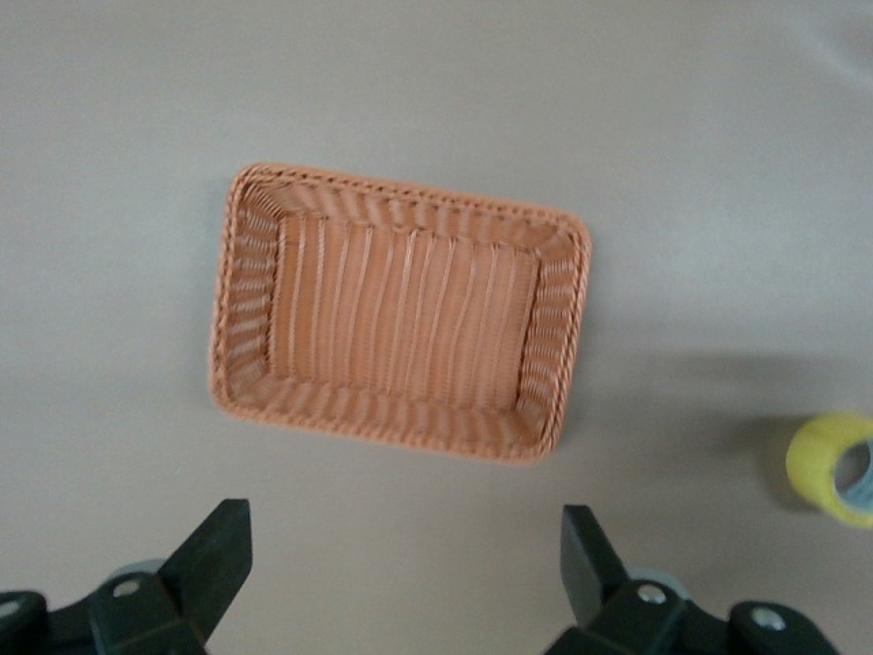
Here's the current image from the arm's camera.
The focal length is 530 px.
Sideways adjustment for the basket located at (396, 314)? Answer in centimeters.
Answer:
Left by 3.7 cm
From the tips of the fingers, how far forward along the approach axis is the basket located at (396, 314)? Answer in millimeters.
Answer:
398 mm
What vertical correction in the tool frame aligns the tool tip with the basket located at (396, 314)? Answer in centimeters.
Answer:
Up by 4.7 cm
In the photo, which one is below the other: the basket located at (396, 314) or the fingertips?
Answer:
The fingertips
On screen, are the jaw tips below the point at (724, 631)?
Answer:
No
